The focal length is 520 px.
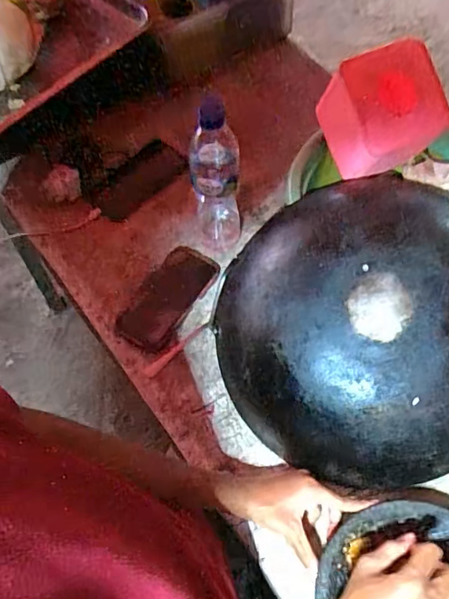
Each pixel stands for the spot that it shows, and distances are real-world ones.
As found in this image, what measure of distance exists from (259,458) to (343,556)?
6.33 inches

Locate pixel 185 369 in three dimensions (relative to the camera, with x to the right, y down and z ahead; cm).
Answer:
(-5.2, 10.1, 70.5)

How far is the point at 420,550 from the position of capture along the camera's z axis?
45.5 cm

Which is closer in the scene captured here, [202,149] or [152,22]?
[202,149]

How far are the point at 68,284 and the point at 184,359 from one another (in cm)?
22.1

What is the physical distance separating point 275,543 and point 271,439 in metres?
0.13

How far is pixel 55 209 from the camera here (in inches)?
33.50

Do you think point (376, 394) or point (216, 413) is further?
point (216, 413)

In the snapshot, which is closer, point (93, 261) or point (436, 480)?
point (436, 480)

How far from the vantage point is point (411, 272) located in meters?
0.55

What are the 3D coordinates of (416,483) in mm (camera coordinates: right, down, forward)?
(233, 226, 591)

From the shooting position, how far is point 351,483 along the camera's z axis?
0.60m

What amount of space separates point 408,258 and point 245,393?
0.793 ft

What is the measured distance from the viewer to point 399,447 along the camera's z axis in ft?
1.80

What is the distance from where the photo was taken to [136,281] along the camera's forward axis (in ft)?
2.62

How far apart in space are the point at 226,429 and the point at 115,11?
68.9cm

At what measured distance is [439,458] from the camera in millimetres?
561

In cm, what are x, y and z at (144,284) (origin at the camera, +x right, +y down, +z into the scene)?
(-11.9, -1.5, 79.1)

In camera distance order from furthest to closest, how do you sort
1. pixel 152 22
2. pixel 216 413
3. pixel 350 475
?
pixel 152 22 > pixel 216 413 > pixel 350 475

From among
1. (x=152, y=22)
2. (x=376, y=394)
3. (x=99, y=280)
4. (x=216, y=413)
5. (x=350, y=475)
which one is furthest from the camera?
(x=152, y=22)

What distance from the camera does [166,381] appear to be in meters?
0.70

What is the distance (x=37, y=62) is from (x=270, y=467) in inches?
26.89

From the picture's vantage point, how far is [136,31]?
2.870 ft
